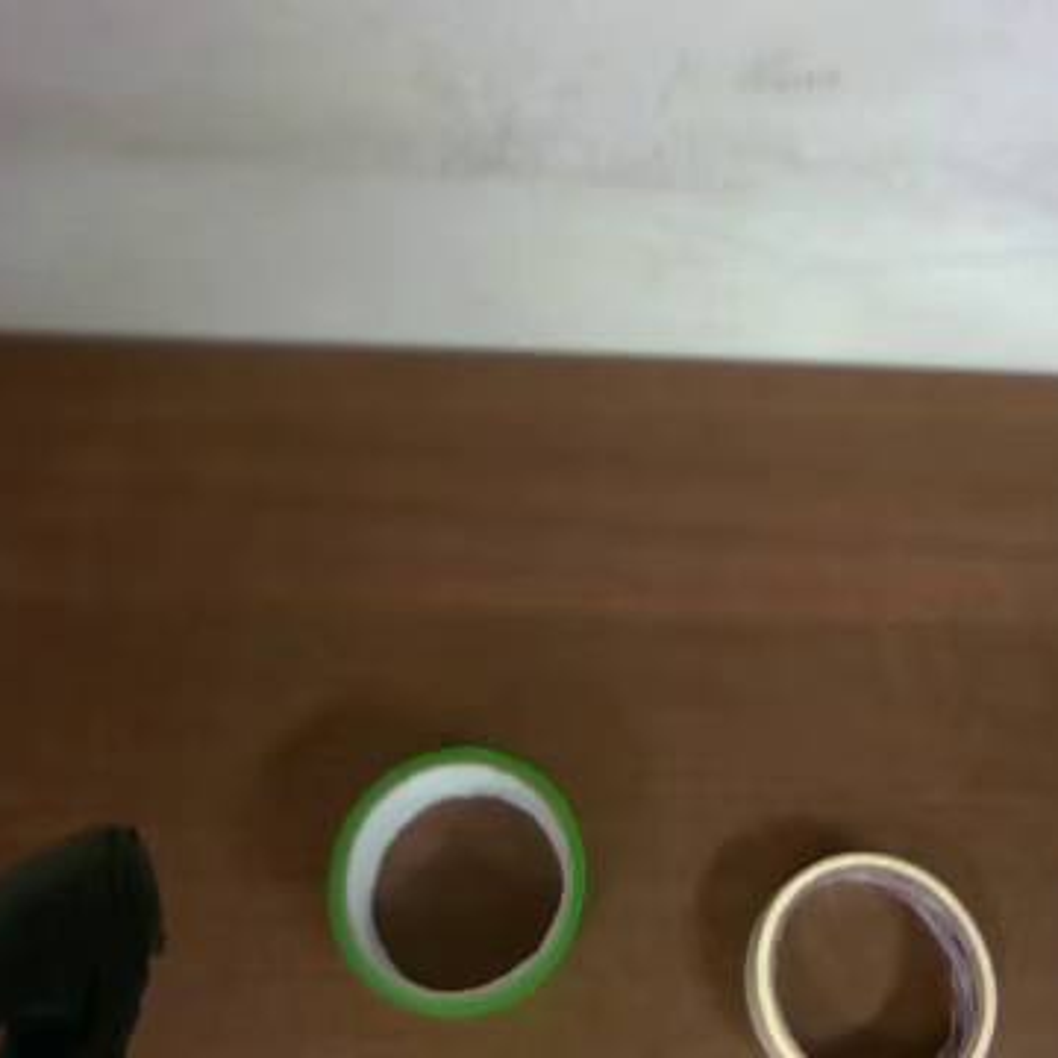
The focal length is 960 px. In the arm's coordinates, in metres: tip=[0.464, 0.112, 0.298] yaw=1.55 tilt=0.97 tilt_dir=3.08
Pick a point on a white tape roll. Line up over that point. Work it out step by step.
White tape roll: pixel (871, 962)
Where the gripper would land: (582, 1015)
Gap right in the picture: about 0.114 m
Gap up in the picture: about 0.019 m
Picture right, in the arm's axes = (cos(yaw), sin(yaw)) = (cos(1.55), sin(1.55)) = (0.021, 1.000)
Picture up, in the arm's axes = (-sin(yaw), cos(yaw)) = (-1.000, 0.021)
Move = gap right * picture right + gap up * picture up = 0.114 * (0.021, 1.000) + 0.019 * (-1.000, 0.021) = (-0.017, 0.114) m
Target = tip + move = (0.464, 0.112) + (-0.017, 0.114) = (0.447, 0.226) m
Length of the move = sqrt((-0.017)^2 + 0.114^2) = 0.115 m
Lined up before moving (within 0.02 m)? 0.115 >= 0.02, so no
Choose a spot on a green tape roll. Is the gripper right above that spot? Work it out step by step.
Green tape roll: pixel (459, 880)
Where the gripper would land: (582, 1015)
Gap right in the picture: about -0.050 m
Gap up in the picture: about 0.048 m
Picture right, in the arm's axes = (cos(yaw), sin(yaw)) = (cos(1.55), sin(1.55)) = (0.021, 1.000)
Picture up, in the arm's axes = (-sin(yaw), cos(yaw)) = (-1.000, 0.021)
Move = gap right * picture right + gap up * picture up = -0.050 * (0.021, 1.000) + 0.048 * (-1.000, 0.021) = (-0.049, -0.049) m
Target = tip + move = (0.464, 0.112) + (-0.049, -0.049) = (0.415, 0.063) m
Length of the move = sqrt((-0.049)^2 + (-0.049)^2) = 0.069 m
Lined up (within 0.02 m)? 0.069 >= 0.02, so no
